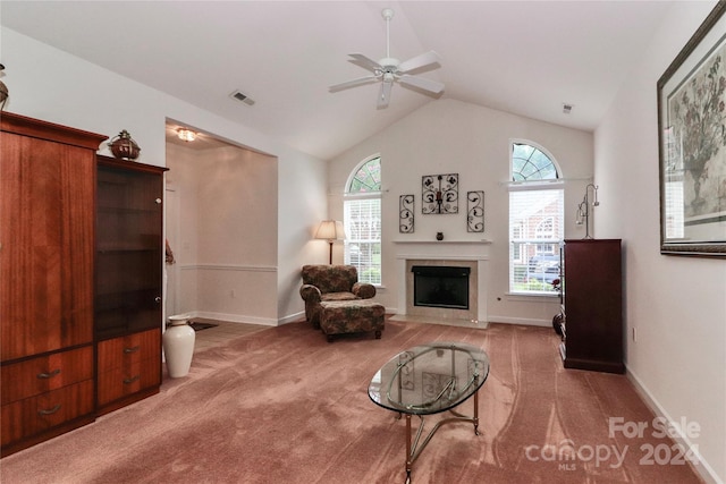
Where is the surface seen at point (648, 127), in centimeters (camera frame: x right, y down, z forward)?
(219, -88, 280)

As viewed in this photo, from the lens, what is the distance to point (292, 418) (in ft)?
8.40

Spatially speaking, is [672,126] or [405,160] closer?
[672,126]

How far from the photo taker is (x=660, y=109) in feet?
8.19

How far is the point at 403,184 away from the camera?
20.6 feet

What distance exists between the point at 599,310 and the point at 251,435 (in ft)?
10.8

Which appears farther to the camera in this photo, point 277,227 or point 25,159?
point 277,227

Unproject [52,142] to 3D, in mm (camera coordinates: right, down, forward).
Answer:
(-1939, -624, 2281)

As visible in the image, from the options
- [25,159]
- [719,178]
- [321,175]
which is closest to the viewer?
[719,178]

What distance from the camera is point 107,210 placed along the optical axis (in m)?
2.77

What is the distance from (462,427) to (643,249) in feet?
6.77

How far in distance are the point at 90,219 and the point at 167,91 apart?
1.87 m

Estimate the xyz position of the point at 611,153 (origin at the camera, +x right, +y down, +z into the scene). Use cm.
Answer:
(270, -96, 396)

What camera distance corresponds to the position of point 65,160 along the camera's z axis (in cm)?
235

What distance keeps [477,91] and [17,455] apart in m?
5.80

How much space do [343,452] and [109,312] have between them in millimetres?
2014

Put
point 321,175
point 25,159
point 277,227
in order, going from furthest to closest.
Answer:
point 321,175
point 277,227
point 25,159

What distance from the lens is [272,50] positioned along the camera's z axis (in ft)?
12.1

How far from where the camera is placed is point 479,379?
224 centimetres

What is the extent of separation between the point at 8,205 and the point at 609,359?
4.80 metres

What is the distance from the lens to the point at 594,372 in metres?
3.50

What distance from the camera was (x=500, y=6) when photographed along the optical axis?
2.85 m

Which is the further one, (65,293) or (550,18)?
(550,18)
